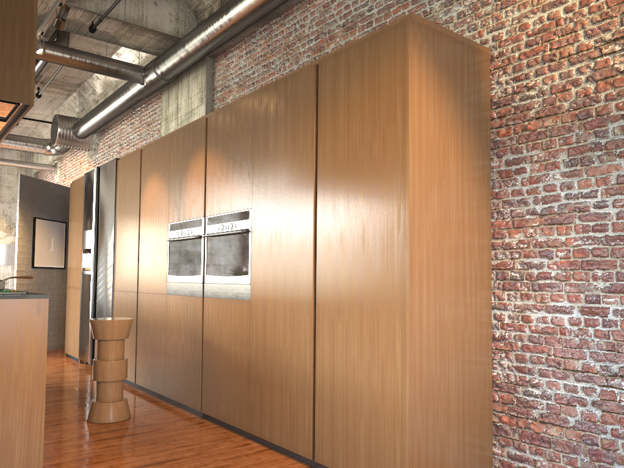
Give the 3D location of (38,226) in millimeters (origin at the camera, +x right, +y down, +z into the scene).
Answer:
(-4886, -140, 9680)

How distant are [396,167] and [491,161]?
93 centimetres

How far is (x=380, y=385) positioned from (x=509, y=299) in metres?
1.11

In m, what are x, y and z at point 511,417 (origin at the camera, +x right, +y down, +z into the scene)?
(1.35, 1.24, 3.63)

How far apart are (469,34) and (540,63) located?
69cm

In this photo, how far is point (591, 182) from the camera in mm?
3334

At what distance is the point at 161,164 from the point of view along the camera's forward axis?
6.30 m

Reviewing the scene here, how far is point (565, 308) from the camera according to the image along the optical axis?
11.1ft

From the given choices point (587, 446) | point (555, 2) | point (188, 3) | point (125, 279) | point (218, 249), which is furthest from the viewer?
point (188, 3)

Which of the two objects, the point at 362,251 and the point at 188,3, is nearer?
the point at 362,251

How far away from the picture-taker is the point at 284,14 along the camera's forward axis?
611 centimetres

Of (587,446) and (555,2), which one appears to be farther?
(555,2)

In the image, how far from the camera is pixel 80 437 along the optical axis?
4.58 meters

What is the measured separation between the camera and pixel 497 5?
3.94 meters

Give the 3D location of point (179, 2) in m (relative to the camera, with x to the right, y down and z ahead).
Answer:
(-1.83, -3.18, 7.53)

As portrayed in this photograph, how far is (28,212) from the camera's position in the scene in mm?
9481

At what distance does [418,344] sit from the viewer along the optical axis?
10.7ft

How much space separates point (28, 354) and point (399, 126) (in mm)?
2759

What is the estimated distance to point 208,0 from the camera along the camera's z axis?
728cm

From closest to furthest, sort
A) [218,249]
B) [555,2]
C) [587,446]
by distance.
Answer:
[587,446], [555,2], [218,249]

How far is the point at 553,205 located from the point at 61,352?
8.98 metres

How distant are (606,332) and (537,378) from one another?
56cm

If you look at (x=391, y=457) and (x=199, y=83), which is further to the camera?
(x=199, y=83)
